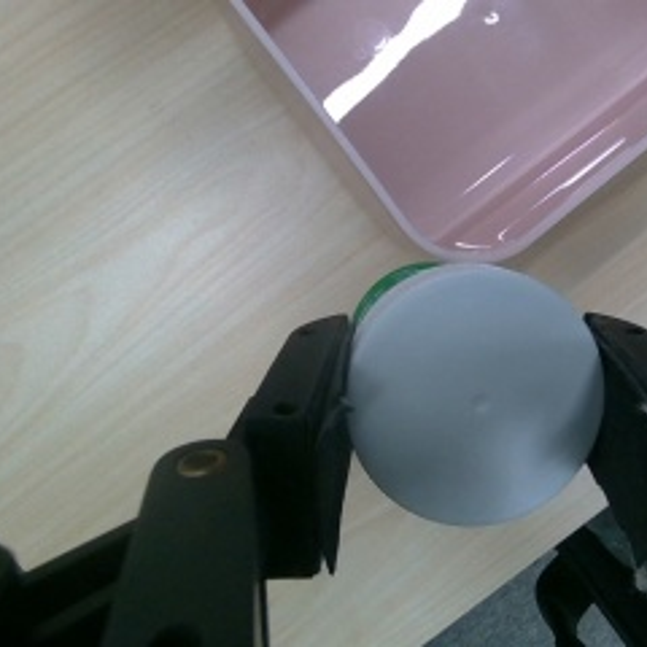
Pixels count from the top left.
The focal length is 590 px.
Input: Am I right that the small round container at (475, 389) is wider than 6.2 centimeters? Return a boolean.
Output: False
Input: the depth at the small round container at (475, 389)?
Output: 9.0 centimeters.
